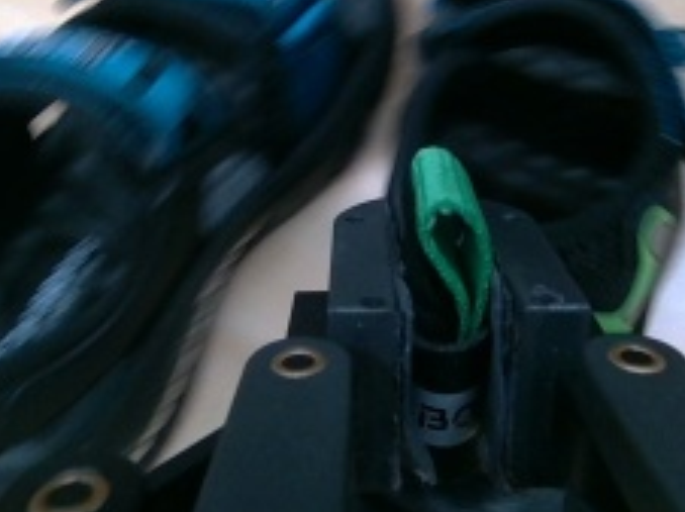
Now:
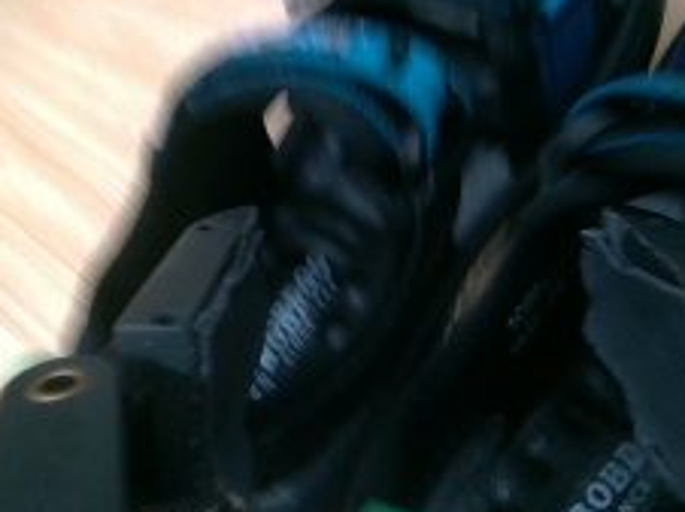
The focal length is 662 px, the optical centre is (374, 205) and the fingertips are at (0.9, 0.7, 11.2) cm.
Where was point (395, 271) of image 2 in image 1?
[139, 255]
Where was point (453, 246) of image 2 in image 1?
[200, 235]
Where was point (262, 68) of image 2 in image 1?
[11, 70]
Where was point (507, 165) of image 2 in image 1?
[266, 168]
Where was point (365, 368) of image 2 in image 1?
[105, 336]
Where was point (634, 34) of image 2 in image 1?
[375, 68]
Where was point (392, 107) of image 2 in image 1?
[131, 120]
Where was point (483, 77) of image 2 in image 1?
[241, 91]
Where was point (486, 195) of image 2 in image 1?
[240, 193]
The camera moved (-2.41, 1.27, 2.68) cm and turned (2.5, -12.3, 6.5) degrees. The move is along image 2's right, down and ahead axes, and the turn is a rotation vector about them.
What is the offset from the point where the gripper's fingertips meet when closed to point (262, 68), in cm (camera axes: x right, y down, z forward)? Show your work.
Match in image 1: (11, 70)
Lens distortion: small
With the camera's turn undone = (11, 70) rotated by (-2.5, 12.3, -6.5) degrees = (170, 141)
Disparity in x = 170 - 262 = -92 px
Pixels from centre = 170 - 374 = -204 px
Depth = (focal length · move right - pixels from centre · move ahead) / disparity = (662 · (-2.41) - (-204) · 2.68) / (-92) = (-1595.42 - (-546.72)) / (-92) = -1048.7 / (-92) = 11.4 cm
Right of the camera = (x - centre x) · depth / focal length = (262 - 374) · 11.4 / 662 = -1.9 cm
Down from the camera = (y - centre y) · depth / focal length = (68 - 205) · 11.4 / 662 = -2.4 cm
From the fingertips = (right, down, depth) - fingertips = (-1.9, -2.4, 11.4) - (0.9, 0.7, 11.2) = (-2.8, -3.1, 0.2) cm
Between the fingers? no
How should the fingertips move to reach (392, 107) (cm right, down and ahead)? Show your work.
Match in image 1: (131, 120)
Lens distortion: small
With the camera's turn undone = (131, 120) rotated by (-2.5, 12.3, -6.5) degrees = (277, 172)
Disparity in x = 277 - 392 = -115 px
Pixels from centre = 277 - 374 = -97 px
Depth = (focal length · move right - pixels from centre · move ahead) / disparity = (662 · (-2.41) - (-97) · 2.68) / (-115) = (-1595.42 - (-259.96)) / (-115) = -1335.46 / (-115) = 11.6 cm
Right of the camera = (x - centre x) · depth / focal length = (392 - 374) · 11.6 / 662 = 0.3 cm
Down from the camera = (y - centre y) · depth / focal length = (107 - 205) · 11.6 / 662 = -1.7 cm
From the fingertips = (right, down, depth) - fingertips = (0.3, -1.7, 11.6) - (0.9, 0.7, 11.2) = (-0.6, -2.4, 0.4) cm
Between the fingers? no
